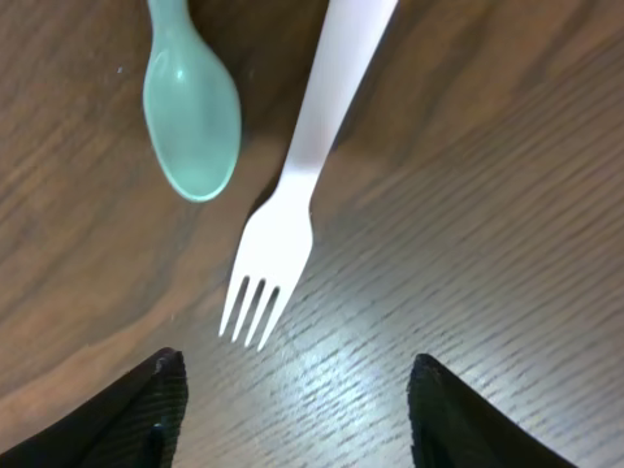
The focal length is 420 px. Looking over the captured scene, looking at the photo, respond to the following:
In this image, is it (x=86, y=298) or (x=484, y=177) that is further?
(x=86, y=298)

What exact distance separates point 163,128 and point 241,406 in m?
0.118

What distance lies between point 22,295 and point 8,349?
1.11 inches

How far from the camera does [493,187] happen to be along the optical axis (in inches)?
5.95

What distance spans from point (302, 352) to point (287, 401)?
24mm

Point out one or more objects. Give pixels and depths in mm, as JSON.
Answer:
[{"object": "white fork", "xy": [295, 207], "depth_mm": 154}, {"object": "mint spoon", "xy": [190, 111], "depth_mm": 139}]

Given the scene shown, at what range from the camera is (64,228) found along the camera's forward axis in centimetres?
16.4

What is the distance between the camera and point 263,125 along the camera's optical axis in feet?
0.492

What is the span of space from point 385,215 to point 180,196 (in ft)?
0.253

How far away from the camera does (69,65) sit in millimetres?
148

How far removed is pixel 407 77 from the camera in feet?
0.471

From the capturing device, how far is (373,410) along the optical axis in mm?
176

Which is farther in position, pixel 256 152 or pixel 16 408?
pixel 16 408

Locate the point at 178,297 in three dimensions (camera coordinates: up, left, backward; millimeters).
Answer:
(-26, 54, -168)

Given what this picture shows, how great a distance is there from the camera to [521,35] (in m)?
0.139

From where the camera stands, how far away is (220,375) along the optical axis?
17.6 cm

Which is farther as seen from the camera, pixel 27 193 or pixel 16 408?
pixel 16 408

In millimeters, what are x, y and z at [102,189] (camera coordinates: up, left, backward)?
(17, 81, -159)
